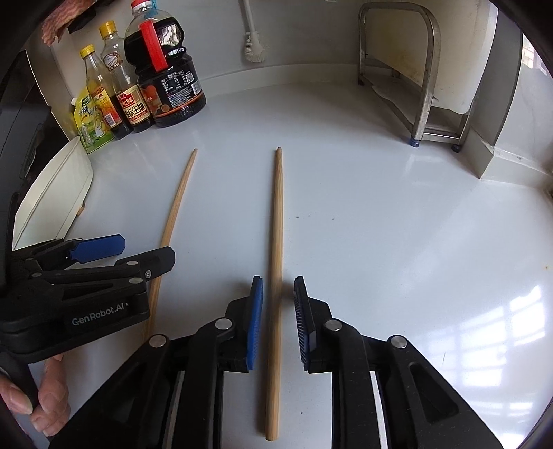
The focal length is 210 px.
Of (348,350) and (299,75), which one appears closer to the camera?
(348,350)

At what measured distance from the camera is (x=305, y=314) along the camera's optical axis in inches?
3.34

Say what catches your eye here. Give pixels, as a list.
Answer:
- brush [254,45]

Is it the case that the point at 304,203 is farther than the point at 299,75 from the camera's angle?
No

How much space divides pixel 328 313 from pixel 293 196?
0.347ft

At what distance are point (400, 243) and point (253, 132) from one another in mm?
200

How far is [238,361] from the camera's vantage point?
0.210 ft

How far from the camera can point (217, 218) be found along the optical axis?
16.8 centimetres

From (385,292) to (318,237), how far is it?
0.06 m

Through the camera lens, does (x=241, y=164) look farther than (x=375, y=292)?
Yes

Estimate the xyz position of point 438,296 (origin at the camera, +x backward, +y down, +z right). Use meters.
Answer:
(-0.110, 0.042, 0.109)

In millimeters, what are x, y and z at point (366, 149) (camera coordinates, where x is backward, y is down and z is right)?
(-192, -88, 91)

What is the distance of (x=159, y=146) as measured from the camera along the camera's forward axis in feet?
0.85

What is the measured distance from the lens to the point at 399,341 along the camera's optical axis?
0.06m

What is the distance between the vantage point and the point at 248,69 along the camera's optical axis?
299mm

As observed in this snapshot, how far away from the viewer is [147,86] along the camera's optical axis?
0.22 m

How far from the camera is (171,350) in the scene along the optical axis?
6.3 centimetres

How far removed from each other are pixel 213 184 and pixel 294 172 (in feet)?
0.25
